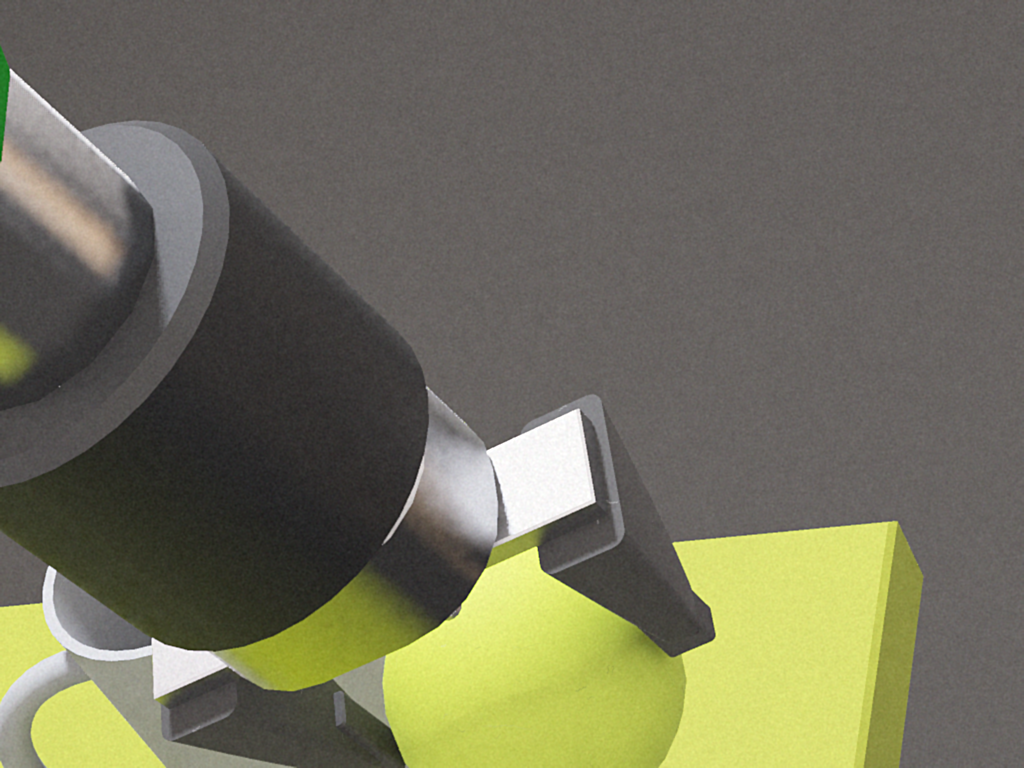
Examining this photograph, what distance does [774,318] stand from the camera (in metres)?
2.020

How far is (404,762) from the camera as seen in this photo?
54.3 centimetres

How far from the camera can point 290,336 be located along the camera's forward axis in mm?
419

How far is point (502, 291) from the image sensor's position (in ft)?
7.139

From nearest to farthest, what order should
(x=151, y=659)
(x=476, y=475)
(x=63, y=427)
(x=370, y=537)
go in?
(x=63, y=427) → (x=370, y=537) → (x=476, y=475) → (x=151, y=659)

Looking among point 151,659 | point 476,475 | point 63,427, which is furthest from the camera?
point 151,659

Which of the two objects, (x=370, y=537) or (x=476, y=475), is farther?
(x=476, y=475)

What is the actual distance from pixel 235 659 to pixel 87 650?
21.8 centimetres

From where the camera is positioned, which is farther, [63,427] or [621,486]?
[621,486]

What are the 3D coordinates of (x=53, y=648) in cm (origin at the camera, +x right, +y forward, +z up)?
(-15.0, 84.4, -8.7)

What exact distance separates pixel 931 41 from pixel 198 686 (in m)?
1.760

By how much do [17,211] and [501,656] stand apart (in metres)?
0.163

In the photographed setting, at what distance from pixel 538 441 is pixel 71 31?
2.357 meters

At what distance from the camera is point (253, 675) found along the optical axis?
1.561 feet

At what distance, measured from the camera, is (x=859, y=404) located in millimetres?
1921

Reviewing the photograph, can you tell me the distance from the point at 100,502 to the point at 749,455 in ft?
5.056

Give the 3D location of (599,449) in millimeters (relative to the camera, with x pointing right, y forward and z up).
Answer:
(16, 480, -12)

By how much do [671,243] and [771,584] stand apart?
4.606ft

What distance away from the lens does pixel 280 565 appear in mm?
432

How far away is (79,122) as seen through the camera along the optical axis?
8.616 feet

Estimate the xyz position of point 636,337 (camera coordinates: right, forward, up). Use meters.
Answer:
(0.100, 2.070, 0.037)

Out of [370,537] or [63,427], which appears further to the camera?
[370,537]

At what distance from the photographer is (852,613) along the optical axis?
28.32 inches
